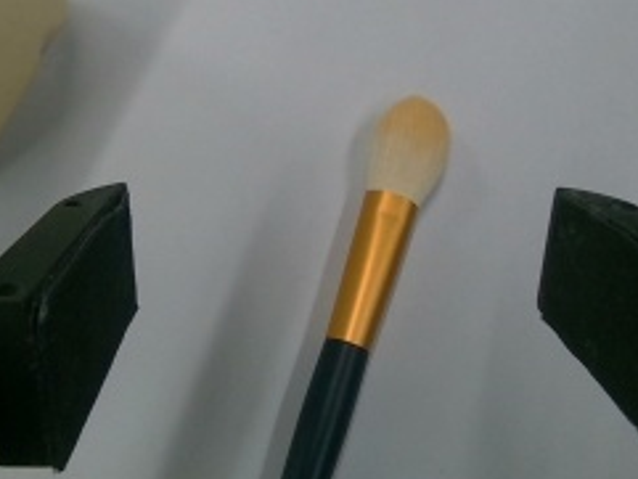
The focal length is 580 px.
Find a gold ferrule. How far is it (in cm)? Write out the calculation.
Position in the image: (387, 215)
Endpoints: (351, 341), (393, 194)
Span in pixels = √((393 − 351)² + (341 − 194)²) = 153 px
Physical span ≈ 4.4 cm
Distance = focal length × physical span ÷ span in pixels = 580 × 4.4 ÷ 153 = 16.7 cm
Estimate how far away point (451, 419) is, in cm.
15.7
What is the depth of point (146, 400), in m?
0.154
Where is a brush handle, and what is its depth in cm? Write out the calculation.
Position in the image: (340, 366)
Endpoints: (297, 431), (340, 444)
Span in pixels = √((340 − 297)² + (444 − 431)²) = 45 px
Physical span ≈ 1.1 cm
Distance = focal length × physical span ÷ span in pixels = 580 × 1.1 ÷ 45 = 14.2 cm
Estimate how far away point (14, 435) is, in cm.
7.3
